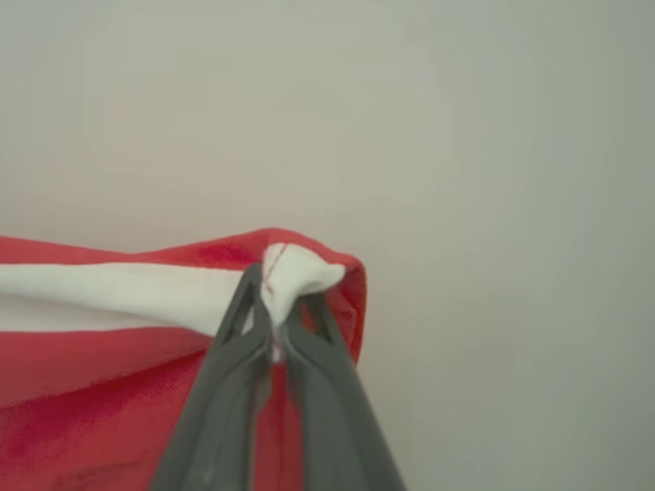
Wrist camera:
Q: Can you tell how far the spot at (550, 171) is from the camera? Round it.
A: Around 22 cm
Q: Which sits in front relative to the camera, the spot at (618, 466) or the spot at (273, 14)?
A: The spot at (273, 14)
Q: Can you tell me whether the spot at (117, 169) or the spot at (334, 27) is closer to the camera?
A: The spot at (334, 27)
